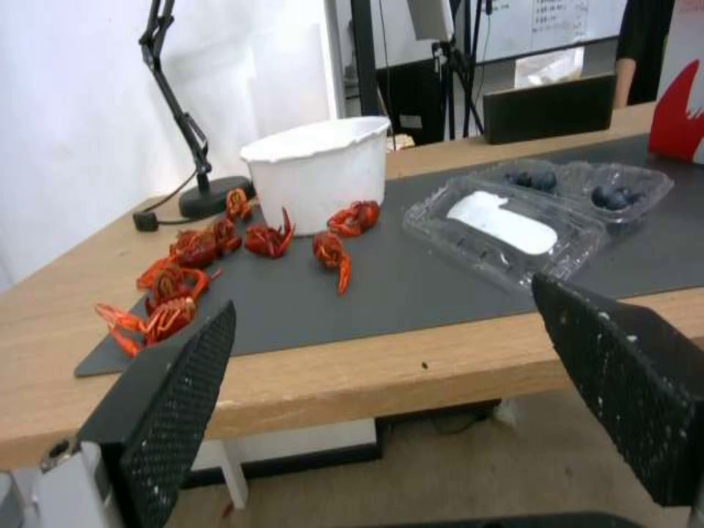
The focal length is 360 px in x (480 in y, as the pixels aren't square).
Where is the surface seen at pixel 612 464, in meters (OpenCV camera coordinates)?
(0.778, 0.437, 1.058)

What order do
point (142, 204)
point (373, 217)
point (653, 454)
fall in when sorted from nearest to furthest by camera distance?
point (653, 454) → point (373, 217) → point (142, 204)

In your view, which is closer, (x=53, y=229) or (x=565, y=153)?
(x=565, y=153)

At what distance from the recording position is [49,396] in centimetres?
30.9

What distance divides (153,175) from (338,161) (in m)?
0.631

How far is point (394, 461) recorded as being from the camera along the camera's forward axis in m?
1.170

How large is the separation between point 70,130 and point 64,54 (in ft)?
0.406

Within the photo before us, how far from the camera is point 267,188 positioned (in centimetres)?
47.9

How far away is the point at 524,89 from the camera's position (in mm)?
696

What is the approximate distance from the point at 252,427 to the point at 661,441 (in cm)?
24.7

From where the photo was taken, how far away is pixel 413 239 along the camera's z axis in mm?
434

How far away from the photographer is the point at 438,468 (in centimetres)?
113.0

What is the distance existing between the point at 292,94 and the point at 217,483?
96.8 centimetres

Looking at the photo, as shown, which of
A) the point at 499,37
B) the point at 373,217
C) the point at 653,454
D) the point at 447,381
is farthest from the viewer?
the point at 499,37

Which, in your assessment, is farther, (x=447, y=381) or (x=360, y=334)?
(x=360, y=334)

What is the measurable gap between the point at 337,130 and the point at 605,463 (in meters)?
1.086

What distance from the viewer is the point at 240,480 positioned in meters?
1.115

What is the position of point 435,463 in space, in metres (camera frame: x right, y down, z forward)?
(0.272, 0.467, 1.145)

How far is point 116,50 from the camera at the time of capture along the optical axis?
78.3 cm

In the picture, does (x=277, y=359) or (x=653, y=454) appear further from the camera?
(x=277, y=359)

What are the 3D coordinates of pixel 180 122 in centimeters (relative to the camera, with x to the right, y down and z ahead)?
(-34.1, -21.8, 71.1)

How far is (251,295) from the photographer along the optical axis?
390 mm

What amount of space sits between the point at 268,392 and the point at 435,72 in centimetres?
241.3
